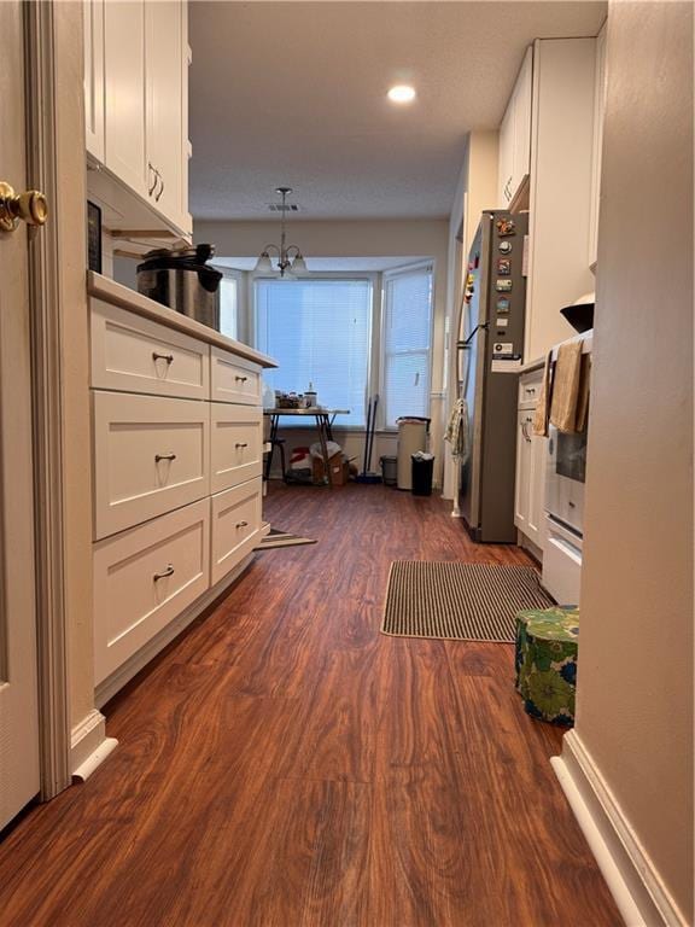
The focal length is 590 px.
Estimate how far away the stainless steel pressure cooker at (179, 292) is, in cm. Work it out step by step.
Edge pixels: (207, 243), (207, 326)
True size: about 25.5 cm
Size in pixels = 326 - 243 = 83 px
Distance from the camera = focal length * true size / size in pixels = 590 * 25.5 / 83 = 181.3 cm
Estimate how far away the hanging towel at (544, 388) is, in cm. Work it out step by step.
Edge pixels: (549, 352), (543, 436)
True size: about 29.5 cm
Size in pixels = sqrt((549 - 543)^2 + (436 - 352)^2) = 84 px
Distance from the camera = focal length * true size / size in pixels = 590 * 29.5 / 84 = 207.2 cm
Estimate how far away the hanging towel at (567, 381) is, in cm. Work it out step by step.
Edge pixels: (570, 342), (562, 432)
True size: about 27.0 cm
Size in pixels = sqrt((570 - 562)^2 + (432 - 342)^2) = 90 px
Distance from the camera = focal length * true size / size in pixels = 590 * 27.0 / 90 = 177.0 cm
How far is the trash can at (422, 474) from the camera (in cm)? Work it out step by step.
Edge pixels: (422, 452), (420, 496)
True size: about 38.2 cm
Size in pixels = sqrt((422 - 420)^2 + (496 - 452)^2) = 44 px
Distance from the camera = focal length * true size / size in pixels = 590 * 38.2 / 44 = 512.2 cm
